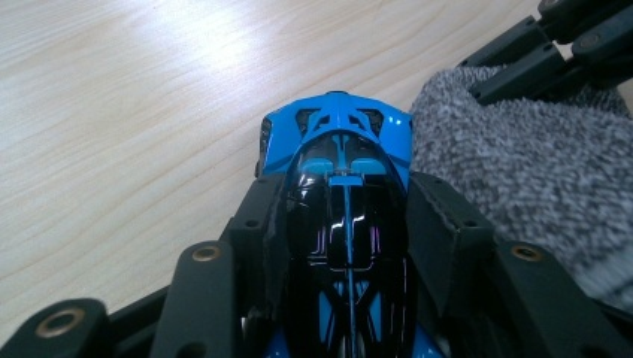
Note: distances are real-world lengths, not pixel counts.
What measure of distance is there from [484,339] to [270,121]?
0.096 m

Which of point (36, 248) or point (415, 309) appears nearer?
point (415, 309)

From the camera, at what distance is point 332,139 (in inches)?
4.83

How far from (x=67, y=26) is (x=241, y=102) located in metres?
0.135

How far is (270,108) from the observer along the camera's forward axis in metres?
0.173

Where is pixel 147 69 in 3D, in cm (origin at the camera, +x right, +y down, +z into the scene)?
(-9.9, -6.4, 18.7)

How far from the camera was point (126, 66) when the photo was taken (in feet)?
0.618

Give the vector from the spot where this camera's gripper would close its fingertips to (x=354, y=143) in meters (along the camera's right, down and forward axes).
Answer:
(0.004, -0.021, 0.007)

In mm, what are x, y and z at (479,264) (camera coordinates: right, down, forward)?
(34, 18, 67)

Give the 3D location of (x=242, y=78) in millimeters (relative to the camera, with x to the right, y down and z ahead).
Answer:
(-42, -58, 185)

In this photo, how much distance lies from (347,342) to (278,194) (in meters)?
0.041

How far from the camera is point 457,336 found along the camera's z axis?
0.253ft

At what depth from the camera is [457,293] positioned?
7.0 centimetres

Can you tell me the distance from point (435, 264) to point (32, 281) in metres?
0.149

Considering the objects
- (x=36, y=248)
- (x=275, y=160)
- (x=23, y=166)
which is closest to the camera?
(x=275, y=160)

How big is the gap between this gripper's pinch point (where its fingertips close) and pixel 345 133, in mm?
27

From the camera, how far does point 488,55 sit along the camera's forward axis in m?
0.134

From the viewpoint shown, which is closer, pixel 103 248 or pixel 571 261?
pixel 571 261

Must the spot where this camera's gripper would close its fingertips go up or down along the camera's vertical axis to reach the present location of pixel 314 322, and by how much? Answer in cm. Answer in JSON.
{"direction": "down", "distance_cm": 2.9}

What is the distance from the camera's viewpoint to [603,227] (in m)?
0.071

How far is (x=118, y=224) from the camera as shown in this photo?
0.138 m

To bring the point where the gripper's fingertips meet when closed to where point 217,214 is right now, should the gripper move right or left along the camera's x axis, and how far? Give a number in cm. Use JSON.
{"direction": "left", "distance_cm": 5.3}

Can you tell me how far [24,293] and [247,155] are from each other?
0.102m

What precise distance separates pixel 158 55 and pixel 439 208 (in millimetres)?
189

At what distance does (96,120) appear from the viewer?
6.60 inches

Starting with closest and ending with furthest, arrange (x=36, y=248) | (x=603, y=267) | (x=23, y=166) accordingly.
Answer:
1. (x=603, y=267)
2. (x=36, y=248)
3. (x=23, y=166)

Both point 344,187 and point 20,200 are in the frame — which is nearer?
point 344,187
